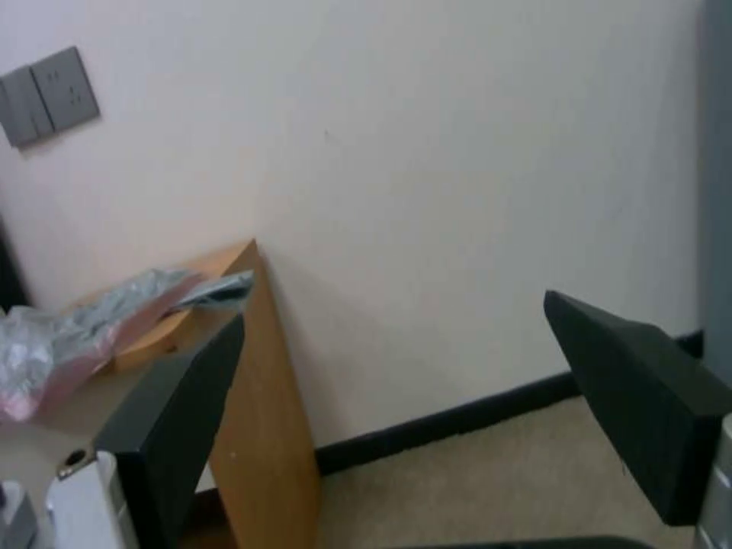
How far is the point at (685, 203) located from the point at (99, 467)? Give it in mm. 914 mm.
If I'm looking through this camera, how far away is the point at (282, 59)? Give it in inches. 25.0 in.
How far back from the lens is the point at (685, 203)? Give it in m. 0.693 m.
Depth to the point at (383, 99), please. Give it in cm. 65.1 cm.
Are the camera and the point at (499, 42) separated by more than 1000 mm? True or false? False.
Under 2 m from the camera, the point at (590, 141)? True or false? True.
